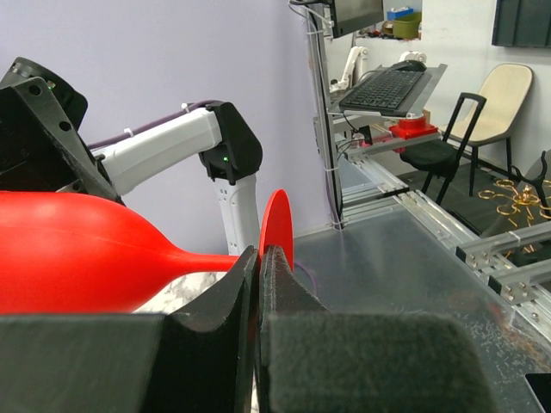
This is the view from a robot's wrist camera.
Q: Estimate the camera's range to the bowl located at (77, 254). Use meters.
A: roughly 0.156 meters
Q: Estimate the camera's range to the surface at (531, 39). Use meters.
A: roughly 2.111 meters
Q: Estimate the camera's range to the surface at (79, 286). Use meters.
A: roughly 0.154 meters
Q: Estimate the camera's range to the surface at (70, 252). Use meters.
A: roughly 0.155 meters
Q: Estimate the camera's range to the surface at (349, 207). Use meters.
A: roughly 1.075 meters
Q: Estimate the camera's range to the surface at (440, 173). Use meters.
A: roughly 1.809 meters
